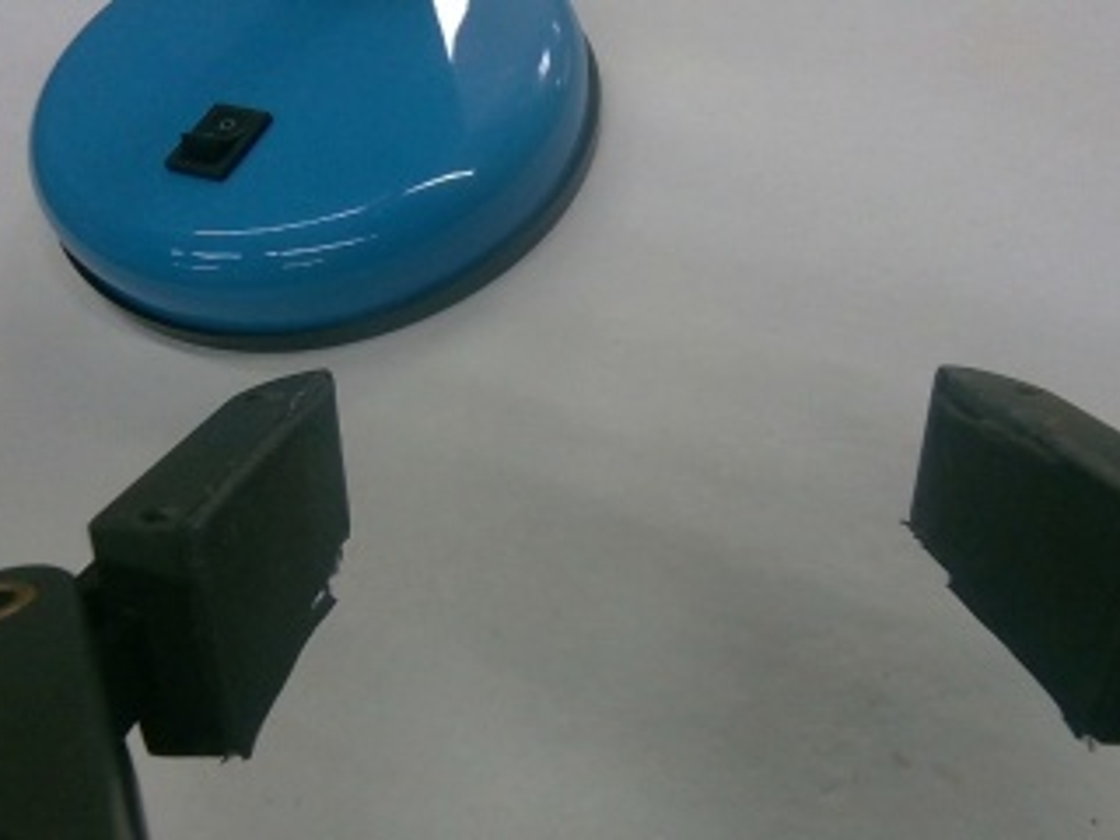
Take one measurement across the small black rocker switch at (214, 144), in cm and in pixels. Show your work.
Physical span ≈ 2.0 cm
Edge pixels: (187, 172), (249, 110)
Span in the image = √((249 - 187)² + (172 - 110)²) = 88 px
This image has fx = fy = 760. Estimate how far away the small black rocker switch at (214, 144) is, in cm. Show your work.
Depth = focal length · physical span / span in the image = 760 · 2.0 / 88 = 17.3 cm
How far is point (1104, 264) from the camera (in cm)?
16.5
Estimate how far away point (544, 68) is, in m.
0.175
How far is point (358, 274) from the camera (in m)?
0.159
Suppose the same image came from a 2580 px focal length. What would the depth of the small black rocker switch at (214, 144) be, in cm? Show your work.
Depth = focal length · physical span / span in the image = 2580 · 2.0 / 88 = 58.6 cm
